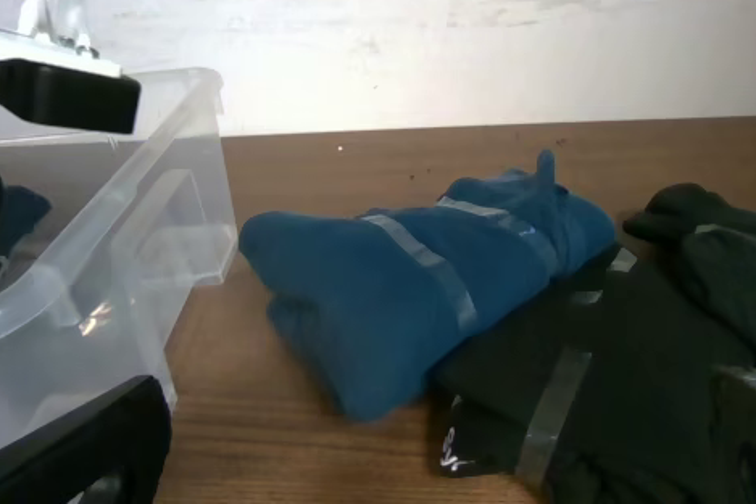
Side of the blue garment at pixel column 394, row 280 with respect to the end effector: left or right?
=> left
Is the target, the container at pixel column 10, row 359, left or right of where the fingers are?
=> left
Can you tell how far the container at pixel column 10, row 359 is from the camera in centimeters?
=> ~18.1 centimeters
What's the depth to the blue garment at pixel column 394, row 280 in centimeters?
=> ~26.4 centimeters
